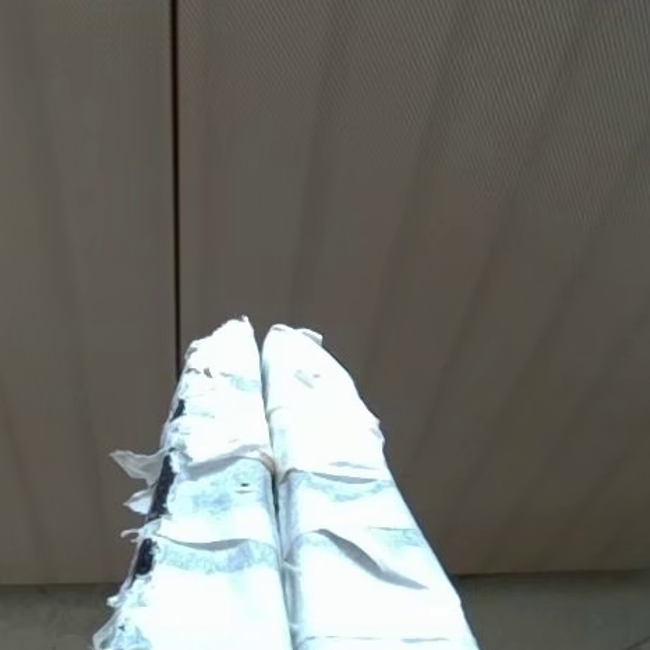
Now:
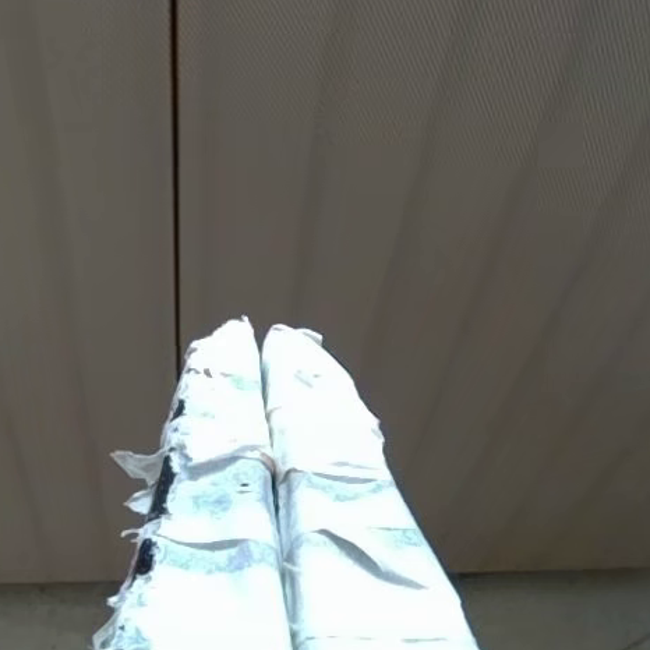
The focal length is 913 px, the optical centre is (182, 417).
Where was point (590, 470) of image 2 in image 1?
[590, 472]
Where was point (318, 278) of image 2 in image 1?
[319, 281]
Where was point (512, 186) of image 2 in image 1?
[512, 189]
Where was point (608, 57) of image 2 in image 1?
[608, 61]
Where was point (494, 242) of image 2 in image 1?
[494, 244]
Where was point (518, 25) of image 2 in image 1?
[517, 29]
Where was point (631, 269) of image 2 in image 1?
[630, 272]
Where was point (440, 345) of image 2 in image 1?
[440, 347]
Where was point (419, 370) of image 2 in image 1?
[419, 372]
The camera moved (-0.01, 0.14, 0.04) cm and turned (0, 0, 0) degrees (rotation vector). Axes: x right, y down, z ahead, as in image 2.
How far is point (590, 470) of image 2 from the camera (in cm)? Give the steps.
In image 1: (590, 472)
Lens distortion: small
Without the rotation = (590, 472) rotated by (0, 0, 0) degrees = (590, 472)
Parallax in y = 472 - 470 = 2 px, too small to triangulate
Depth by eye ≈ 61.8 cm
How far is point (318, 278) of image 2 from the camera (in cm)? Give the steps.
In image 1: (319, 281)
Lens distortion: small
Without the rotation = (319, 281) rotated by (0, 0, 0) degrees = (319, 281)
Parallax in y = 281 - 278 = 3 px, too small to triangulate
Depth by eye ≈ 44.3 cm
